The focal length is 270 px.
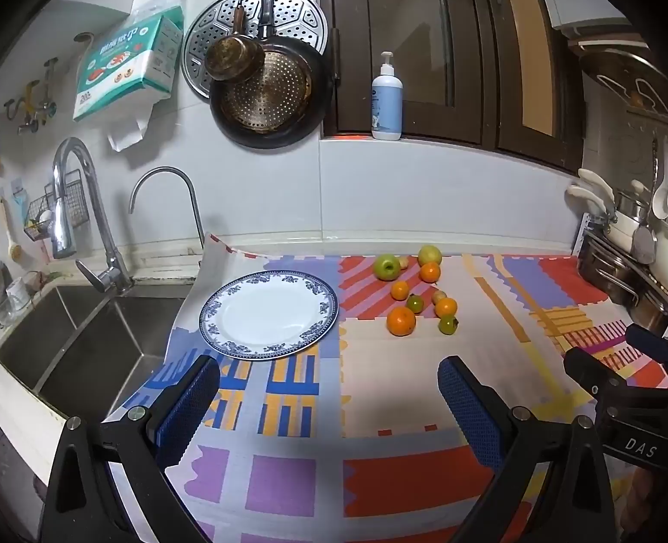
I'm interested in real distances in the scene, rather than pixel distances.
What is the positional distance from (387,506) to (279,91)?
0.56m

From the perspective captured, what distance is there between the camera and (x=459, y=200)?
0.50 metres

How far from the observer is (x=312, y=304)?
0.41 meters

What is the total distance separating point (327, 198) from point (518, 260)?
1.566 ft

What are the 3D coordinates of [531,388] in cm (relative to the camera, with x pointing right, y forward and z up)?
(26.0, 24.9, -14.9)

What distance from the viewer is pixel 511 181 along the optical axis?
473 mm

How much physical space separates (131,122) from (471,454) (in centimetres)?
73.5

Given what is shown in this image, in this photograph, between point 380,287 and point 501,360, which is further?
point 380,287

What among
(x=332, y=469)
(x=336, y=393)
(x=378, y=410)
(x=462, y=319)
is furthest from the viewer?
(x=462, y=319)

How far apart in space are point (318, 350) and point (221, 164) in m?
0.40

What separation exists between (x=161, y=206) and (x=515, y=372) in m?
0.74

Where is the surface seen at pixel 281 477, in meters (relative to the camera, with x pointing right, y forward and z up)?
(-0.048, 0.186, -0.189)

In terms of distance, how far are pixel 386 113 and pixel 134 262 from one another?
692 millimetres

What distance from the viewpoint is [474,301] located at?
0.42 meters

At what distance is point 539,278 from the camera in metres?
0.48

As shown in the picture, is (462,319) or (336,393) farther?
(462,319)

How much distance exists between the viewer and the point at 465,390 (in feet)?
0.26

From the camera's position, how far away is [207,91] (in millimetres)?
379

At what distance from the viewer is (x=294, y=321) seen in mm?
382

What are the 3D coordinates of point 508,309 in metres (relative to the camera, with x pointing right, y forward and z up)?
(0.313, 0.397, -0.064)

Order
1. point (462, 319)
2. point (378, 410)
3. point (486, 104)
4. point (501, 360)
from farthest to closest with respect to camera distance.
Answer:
point (486, 104) > point (462, 319) > point (501, 360) > point (378, 410)

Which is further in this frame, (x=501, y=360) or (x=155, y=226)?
(x=155, y=226)

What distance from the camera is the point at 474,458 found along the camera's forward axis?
0.19 metres
